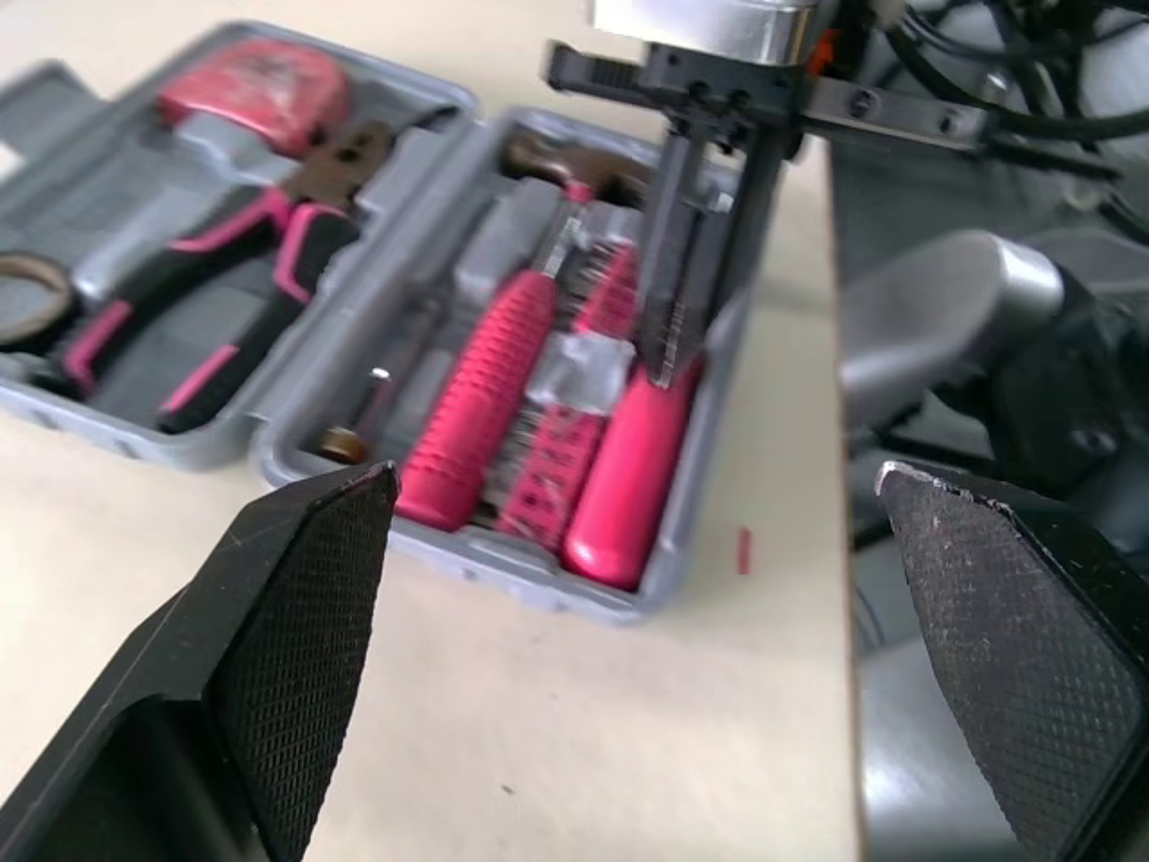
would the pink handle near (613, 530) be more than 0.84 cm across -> Yes.
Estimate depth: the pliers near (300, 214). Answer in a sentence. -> The pliers near (300, 214) sits 23.0 cm from the camera.
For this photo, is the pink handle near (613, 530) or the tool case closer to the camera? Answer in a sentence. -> The pink handle near (613, 530) and the tool case differ in depth, and the closer of them is the pink handle.
